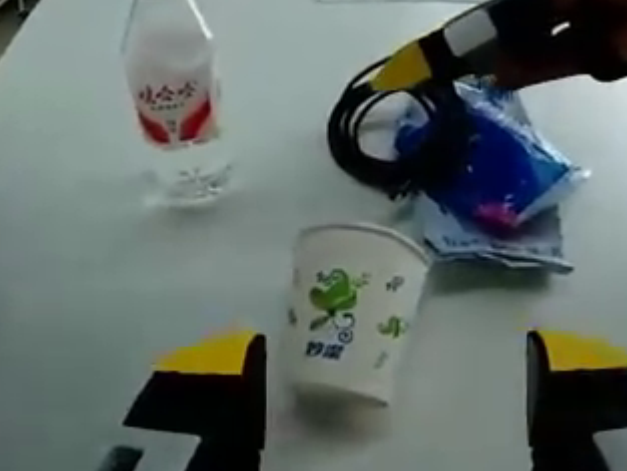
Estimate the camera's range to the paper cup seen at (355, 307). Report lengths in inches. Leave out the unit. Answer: 7.4
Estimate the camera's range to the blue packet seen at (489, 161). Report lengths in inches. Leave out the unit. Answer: 11.2
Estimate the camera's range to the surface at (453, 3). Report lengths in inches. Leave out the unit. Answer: 20.6
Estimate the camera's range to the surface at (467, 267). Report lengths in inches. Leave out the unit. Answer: 10.5
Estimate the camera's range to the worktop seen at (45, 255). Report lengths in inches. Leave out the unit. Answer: 10.3
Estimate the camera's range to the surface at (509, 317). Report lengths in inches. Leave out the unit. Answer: 9.6
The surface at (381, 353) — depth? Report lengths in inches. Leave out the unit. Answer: 7.2
